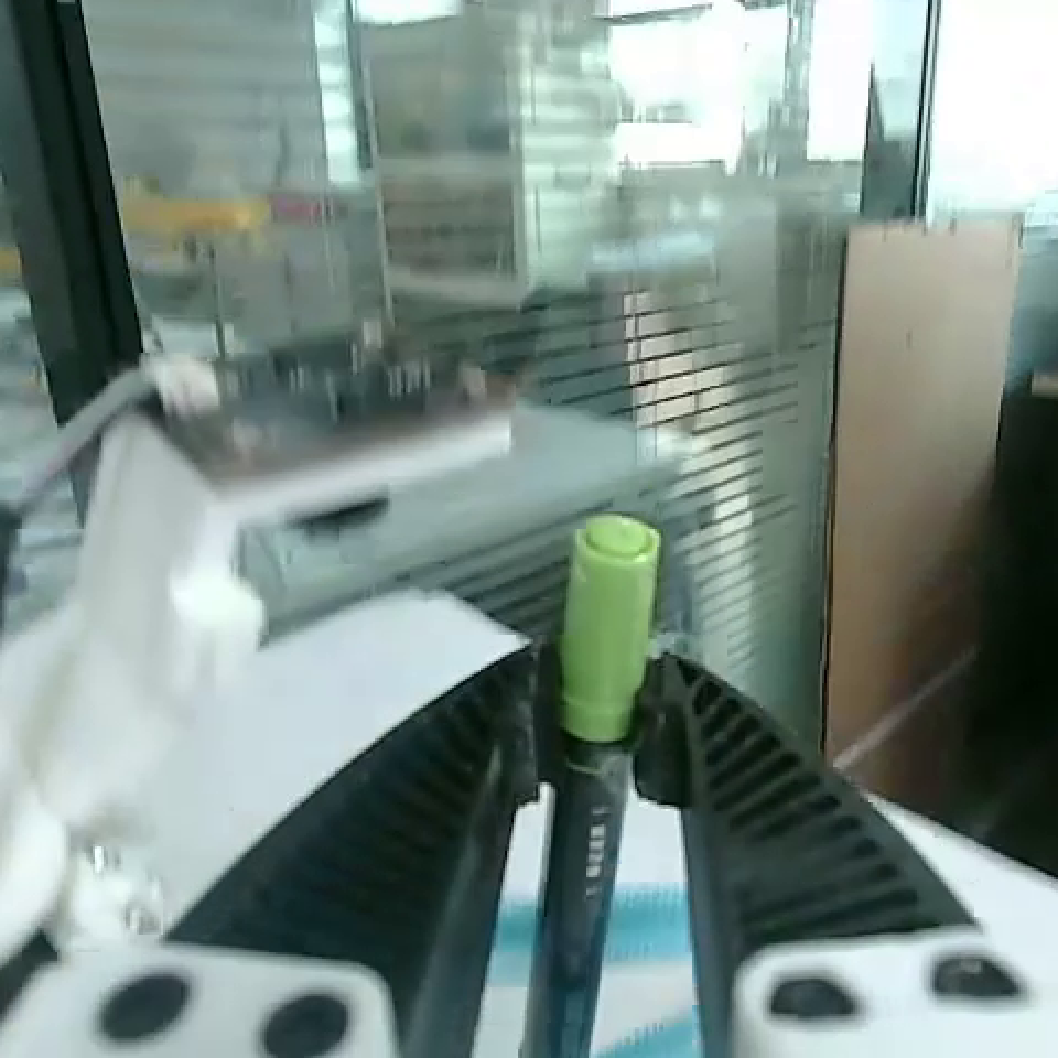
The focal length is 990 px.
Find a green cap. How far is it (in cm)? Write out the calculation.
Location: (613, 549)
Endpoints: (593, 742), (620, 516)
Size in pixels = sqrt((620 - 593)**2 + (742 - 516)**2) = 228 px
True size ~ 3.1 cm
Depth = focal length * true size / size in pixels = 990 * 3.1 / 228 = 13.5 cm
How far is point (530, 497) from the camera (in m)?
0.942
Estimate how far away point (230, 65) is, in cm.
63.6
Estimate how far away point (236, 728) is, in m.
0.628
